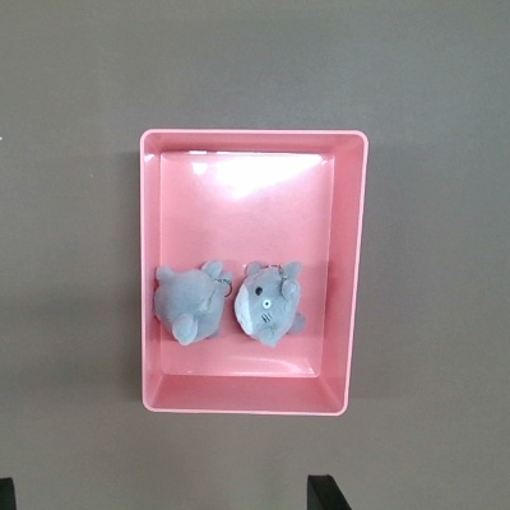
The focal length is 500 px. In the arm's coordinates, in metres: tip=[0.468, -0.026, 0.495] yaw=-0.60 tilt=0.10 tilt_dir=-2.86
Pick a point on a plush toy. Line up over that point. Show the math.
Plush toy: pixel (269, 296)
Going straight down, the gripper lands at: (205, 282)
Gap right in the picture ≈ 0.075 m
Gap up in the picture ≈ -0.012 m
Picture right, in the arm's axes = (cos(yaw), sin(yaw)) = (cos(-0.60), sin(-0.60)) = (0.825, -0.565)
Picture up, in the arm's axes = (-sin(yaw), cos(yaw)) = (0.565, 0.825)
Move = gap right × picture right + gap up × picture up = 0.075 × (0.825, -0.565) + (-0.012) × (0.565, 0.825) = (0.055, -0.052) m
Goal = tip + move = (0.468, -0.026) + (0.055, -0.052) = (0.523, -0.078) m
Distance to move = √(0.055² + (-0.052)²) = 0.076 m
Already lined up (within 0.02 m)? 0.076 ≥ 0.02, so no
